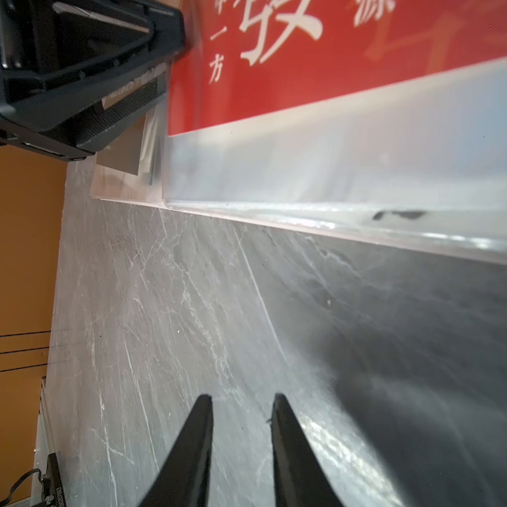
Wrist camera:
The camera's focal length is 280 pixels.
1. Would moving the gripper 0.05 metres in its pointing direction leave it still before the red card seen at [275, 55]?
Yep.
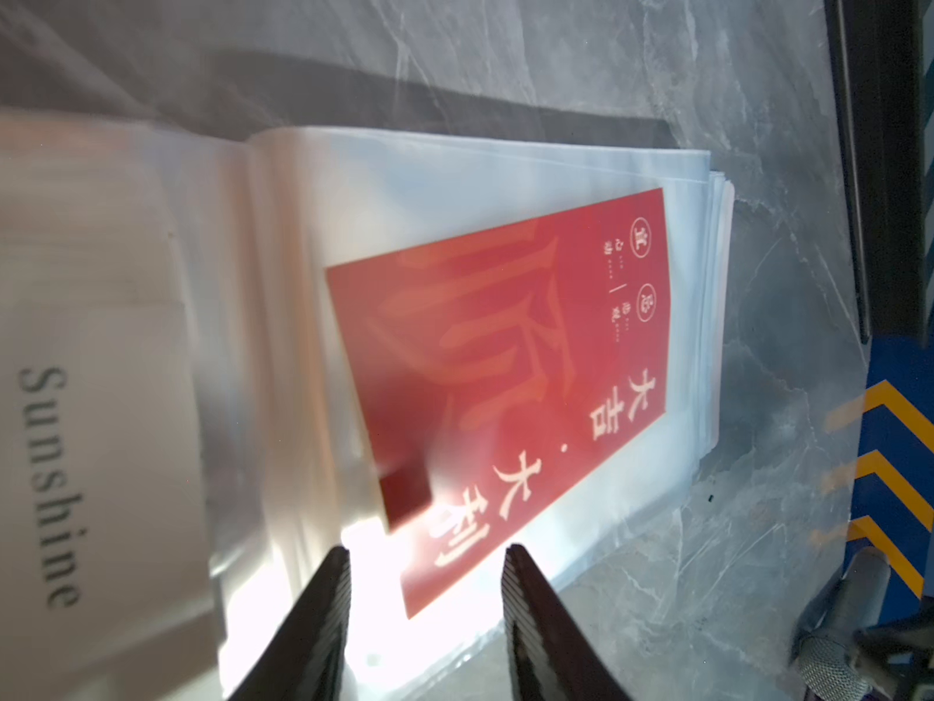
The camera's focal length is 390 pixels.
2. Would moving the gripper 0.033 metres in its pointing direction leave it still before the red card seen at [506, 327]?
Yep.
